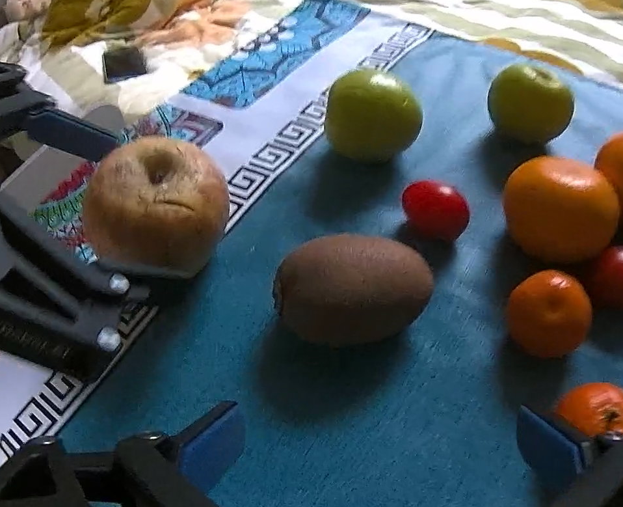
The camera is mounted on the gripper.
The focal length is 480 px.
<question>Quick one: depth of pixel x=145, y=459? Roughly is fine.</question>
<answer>Pixel x=145, y=459 lies at roughly 8 centimetres from the camera.</answer>
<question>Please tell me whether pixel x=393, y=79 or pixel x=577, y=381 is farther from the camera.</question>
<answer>Between pixel x=393, y=79 and pixel x=577, y=381, the greater distance from the camera belongs to pixel x=393, y=79.</answer>
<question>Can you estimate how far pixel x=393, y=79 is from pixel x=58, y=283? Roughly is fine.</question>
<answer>The straight-line distance between pixel x=58, y=283 and pixel x=393, y=79 is 20 centimetres.</answer>
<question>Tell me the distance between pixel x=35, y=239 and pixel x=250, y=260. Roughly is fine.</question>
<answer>The segment joining pixel x=35, y=239 and pixel x=250, y=260 has a length of 12 centimetres.</answer>
